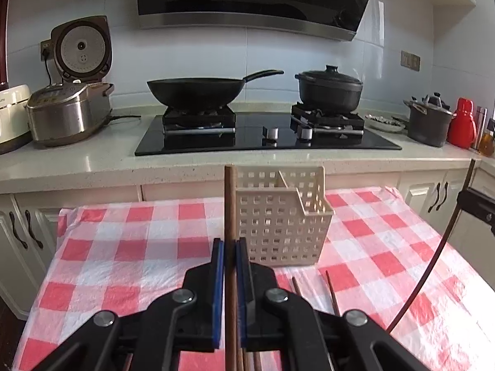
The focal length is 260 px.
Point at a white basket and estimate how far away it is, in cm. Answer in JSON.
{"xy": [281, 230], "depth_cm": 35.8}
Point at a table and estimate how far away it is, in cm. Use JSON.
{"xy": [132, 243], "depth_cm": 44.1}
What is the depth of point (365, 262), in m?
0.395
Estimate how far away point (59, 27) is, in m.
0.672
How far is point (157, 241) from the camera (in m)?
0.449
